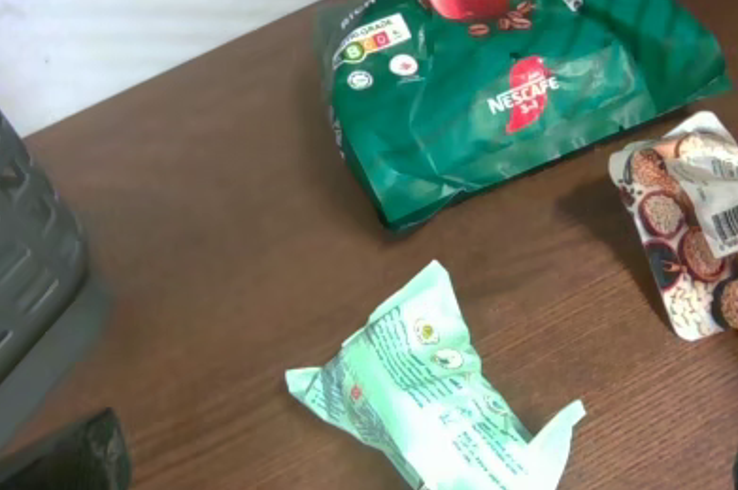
Along where the gripper points, the separation between its tips and the light green snack pack at [448, 417] is 9 centimeters.
